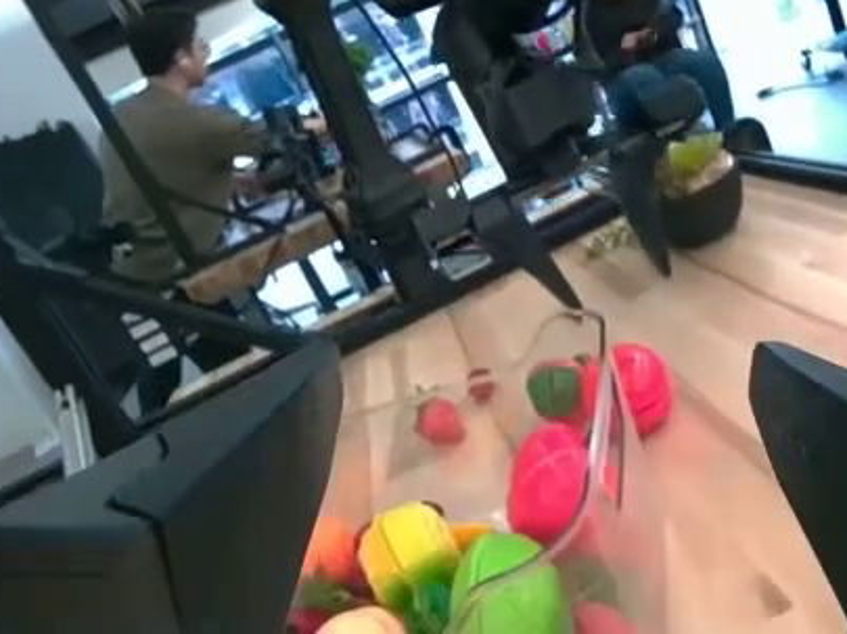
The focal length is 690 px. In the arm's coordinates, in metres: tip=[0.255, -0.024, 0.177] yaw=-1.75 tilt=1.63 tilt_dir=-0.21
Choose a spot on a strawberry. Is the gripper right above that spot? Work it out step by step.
Strawberry: pixel (442, 427)
Where the gripper would land: below the image
Gap right in the image ≈ -0.135 m
Gap up in the image ≈ 0.339 m
Image right, in the arm's axes = (cos(yaw), sin(yaw)) = (cos(-1.75), sin(-1.75)) = (-0.178, -0.984)
Image up, in the arm's axes = (-sin(yaw), cos(yaw)) = (0.984, -0.178)
Move = gap right × image right + gap up × image up = -0.135 × (-0.178, -0.984) + 0.339 × (0.984, -0.178) = (0.358, 0.072) m
New position = tip + move = (0.255, -0.024) + (0.358, 0.072) = (0.613, 0.048) m
Distance to move = √(0.358² + 0.072²) = 0.365 m
Lined up (within 0.02 m)? 0.365 ≥ 0.02, so no
